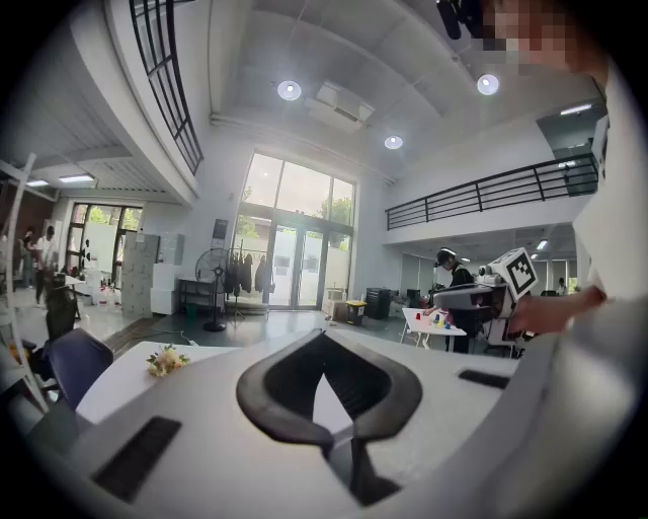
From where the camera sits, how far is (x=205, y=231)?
313.5cm

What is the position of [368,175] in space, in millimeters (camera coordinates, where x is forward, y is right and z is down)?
(5511, 1820, -3179)

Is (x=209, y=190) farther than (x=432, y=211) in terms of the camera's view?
No

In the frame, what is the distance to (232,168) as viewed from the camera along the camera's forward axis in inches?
135.42

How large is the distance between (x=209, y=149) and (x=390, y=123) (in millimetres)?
5661

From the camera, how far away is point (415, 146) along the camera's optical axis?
4.28 m

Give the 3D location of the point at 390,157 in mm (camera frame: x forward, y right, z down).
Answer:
(5034, 2645, -3820)

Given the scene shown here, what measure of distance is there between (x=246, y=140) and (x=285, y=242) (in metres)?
3.33

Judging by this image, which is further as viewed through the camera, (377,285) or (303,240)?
(377,285)

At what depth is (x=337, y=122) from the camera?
12.746 ft

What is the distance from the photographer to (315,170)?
16.009 ft

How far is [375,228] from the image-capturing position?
216.08 inches

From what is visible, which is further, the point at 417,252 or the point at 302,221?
the point at 417,252

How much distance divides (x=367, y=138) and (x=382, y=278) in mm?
5156

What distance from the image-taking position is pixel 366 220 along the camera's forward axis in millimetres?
5341

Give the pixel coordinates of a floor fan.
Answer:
(214, 273)

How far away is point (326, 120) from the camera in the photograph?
12.626ft

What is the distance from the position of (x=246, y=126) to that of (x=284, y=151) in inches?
52.54
